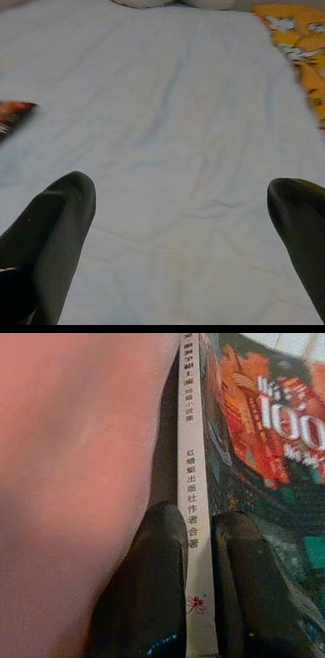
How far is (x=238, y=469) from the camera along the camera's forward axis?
0.507 ft

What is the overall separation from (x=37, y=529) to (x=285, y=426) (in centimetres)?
15.0

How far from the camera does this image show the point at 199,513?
9.4cm

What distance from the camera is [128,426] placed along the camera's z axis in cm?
9.6

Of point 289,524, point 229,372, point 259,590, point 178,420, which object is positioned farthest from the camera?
point 229,372

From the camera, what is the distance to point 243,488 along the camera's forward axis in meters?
0.150

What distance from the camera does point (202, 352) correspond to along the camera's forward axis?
0.142 meters

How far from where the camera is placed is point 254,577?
0.221 feet

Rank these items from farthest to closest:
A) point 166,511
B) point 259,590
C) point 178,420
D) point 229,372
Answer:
point 229,372 > point 178,420 > point 166,511 > point 259,590

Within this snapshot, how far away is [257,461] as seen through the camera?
163 mm

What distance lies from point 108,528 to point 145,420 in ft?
0.138

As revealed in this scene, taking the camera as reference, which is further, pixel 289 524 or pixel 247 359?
pixel 247 359

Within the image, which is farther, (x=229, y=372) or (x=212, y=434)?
(x=229, y=372)

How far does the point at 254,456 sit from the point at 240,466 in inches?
0.47

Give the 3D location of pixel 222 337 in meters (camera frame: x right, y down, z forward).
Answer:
(0.033, -0.088, 0.198)

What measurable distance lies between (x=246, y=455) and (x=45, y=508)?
0.112 m

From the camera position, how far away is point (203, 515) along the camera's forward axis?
93mm

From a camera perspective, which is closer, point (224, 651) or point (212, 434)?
point (224, 651)

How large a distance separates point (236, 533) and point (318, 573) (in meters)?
0.082

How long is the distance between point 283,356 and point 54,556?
196 millimetres

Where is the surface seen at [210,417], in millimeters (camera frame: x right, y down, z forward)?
(17, -27, 126)

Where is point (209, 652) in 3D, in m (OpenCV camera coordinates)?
(0.010, 0.032, 0.074)

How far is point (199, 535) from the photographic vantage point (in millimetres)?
89
